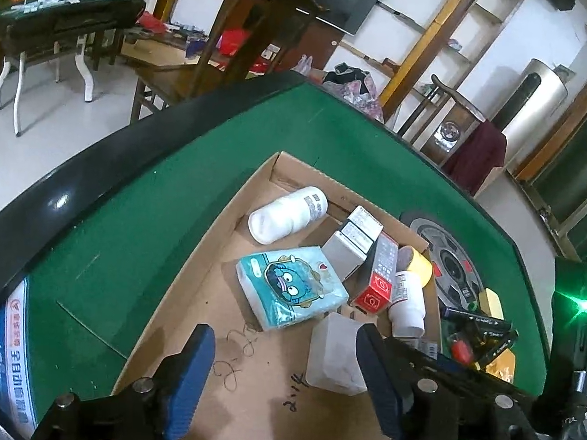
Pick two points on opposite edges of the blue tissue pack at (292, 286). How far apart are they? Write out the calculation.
Actual size ≈ 5.4 cm
Edges: (279, 250), (305, 320)
Size in pixels = √((305 − 279)² + (320 − 250)²) = 75 px
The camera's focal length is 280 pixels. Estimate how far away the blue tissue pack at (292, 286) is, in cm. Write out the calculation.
Distance = focal length × actual size / size in pixels = 280 × 5.4 / 75 = 20.2 cm
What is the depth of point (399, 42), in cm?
149.6
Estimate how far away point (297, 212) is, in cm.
22.9
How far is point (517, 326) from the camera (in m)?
0.393
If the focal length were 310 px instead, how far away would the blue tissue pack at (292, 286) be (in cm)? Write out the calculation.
Distance = focal length × actual size / size in pixels = 310 × 5.4 / 75 = 22.3 cm
